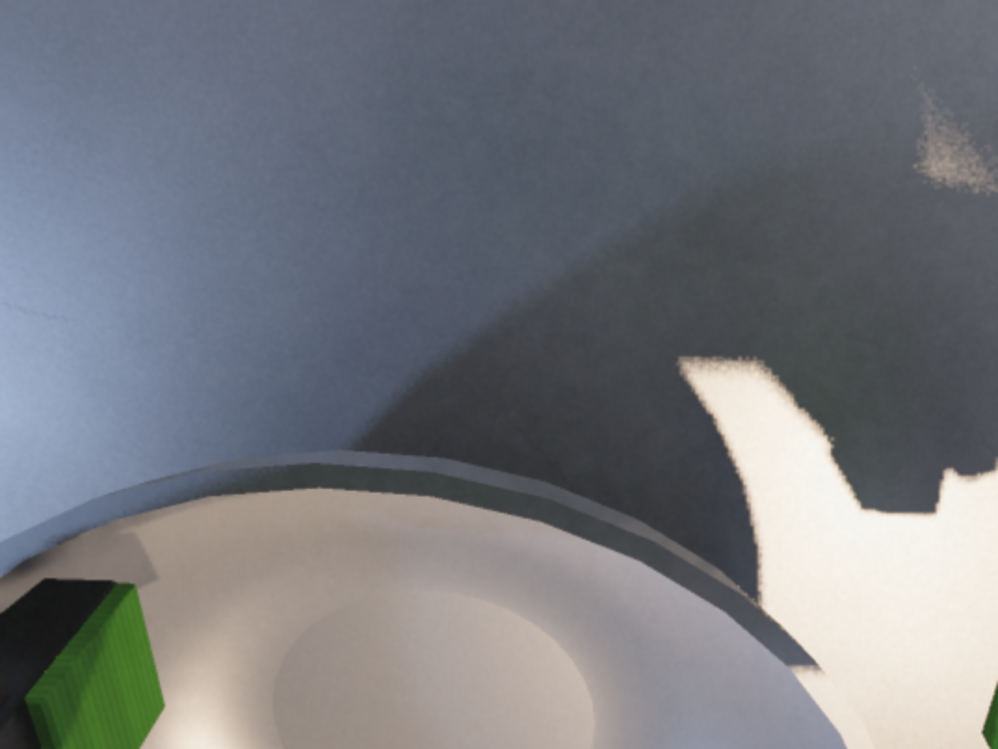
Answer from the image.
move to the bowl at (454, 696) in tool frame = 2 centimetres left / 3 centimetres down / 3 centimetres forward.
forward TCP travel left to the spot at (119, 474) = 3 centimetres.
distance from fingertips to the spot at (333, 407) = 5 centimetres.
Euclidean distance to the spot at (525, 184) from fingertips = 6 centimetres.
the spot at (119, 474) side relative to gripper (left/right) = Left.
